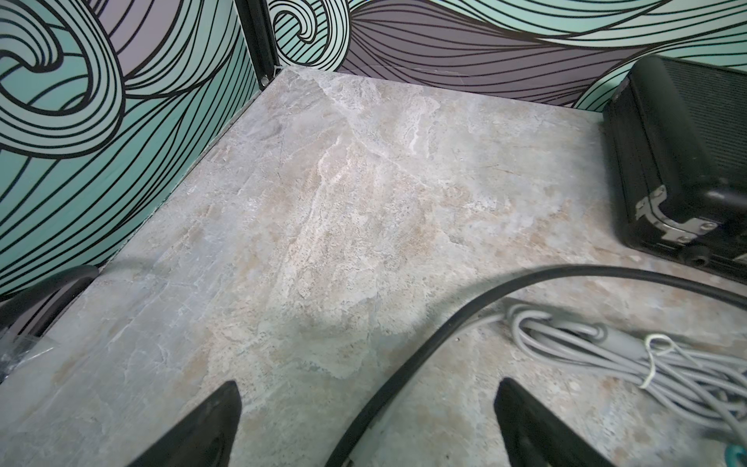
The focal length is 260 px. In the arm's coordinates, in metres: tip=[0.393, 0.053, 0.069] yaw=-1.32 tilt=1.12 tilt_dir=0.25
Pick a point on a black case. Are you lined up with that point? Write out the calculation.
Black case: at (675, 111)
Going straight down, the gripper lands at: (368, 408)
Error right in the image ≈ 0.236 m
Error up in the image ≈ 0.177 m
Image right, in the arm's axes = (cos(yaw), sin(yaw)) = (cos(-1.32), sin(-1.32)) = (0.248, -0.969)
Image up, in the arm's axes = (-sin(yaw), cos(yaw)) = (0.969, 0.248)
Move = error right × image right + error up × image up = 0.236 × (0.248, -0.969) + 0.177 × (0.969, 0.248) = (0.230, -0.185) m
New position = tip + move = (0.393, 0.053) + (0.230, -0.185) = (0.623, -0.132) m
Length of the move = √(0.230² + (-0.185)²) = 0.295 m
Lined up (within 0.02 m)? 0.295 ≥ 0.02, so no
